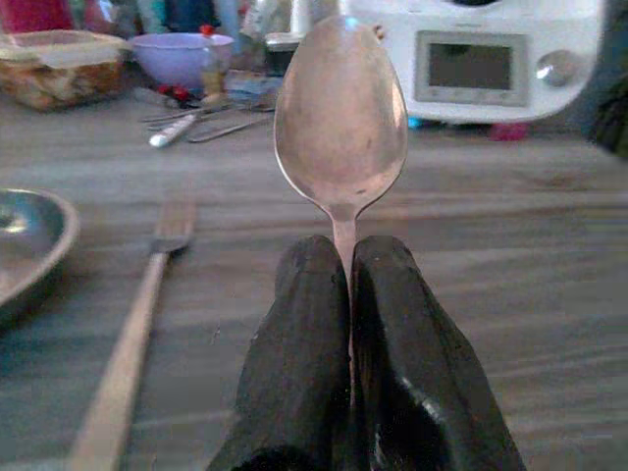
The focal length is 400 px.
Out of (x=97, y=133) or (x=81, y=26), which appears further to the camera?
(x=81, y=26)

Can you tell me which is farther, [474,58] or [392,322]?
[474,58]

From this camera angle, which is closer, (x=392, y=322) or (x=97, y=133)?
(x=392, y=322)

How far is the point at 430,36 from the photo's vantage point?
43.4cm

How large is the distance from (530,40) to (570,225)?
0.257 metres

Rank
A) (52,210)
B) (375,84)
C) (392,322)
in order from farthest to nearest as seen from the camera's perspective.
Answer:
1. (52,210)
2. (375,84)
3. (392,322)

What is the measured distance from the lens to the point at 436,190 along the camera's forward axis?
12.51 inches

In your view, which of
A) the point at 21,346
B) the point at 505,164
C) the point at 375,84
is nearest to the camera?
the point at 375,84

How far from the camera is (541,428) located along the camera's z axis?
150 millimetres

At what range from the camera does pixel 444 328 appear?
67 mm

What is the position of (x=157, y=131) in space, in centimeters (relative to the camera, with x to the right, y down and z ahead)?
(-16.4, -10.3, 41.3)

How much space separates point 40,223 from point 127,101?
1.069 ft

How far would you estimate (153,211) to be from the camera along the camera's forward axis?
10.85 inches

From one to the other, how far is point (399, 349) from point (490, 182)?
12.31 inches

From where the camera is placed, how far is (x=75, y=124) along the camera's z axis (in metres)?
0.428

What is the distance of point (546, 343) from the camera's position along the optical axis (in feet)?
0.608

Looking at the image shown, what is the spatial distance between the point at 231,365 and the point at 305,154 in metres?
0.099

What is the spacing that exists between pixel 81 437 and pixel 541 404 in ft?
0.573

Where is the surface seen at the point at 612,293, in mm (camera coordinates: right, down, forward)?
(165, 36, 217)

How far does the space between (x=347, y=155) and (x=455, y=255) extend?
0.480 feet

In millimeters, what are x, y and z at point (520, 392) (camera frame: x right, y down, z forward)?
(86, 68, 162)

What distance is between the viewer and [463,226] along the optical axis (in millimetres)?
272

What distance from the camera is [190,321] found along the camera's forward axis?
0.189 metres
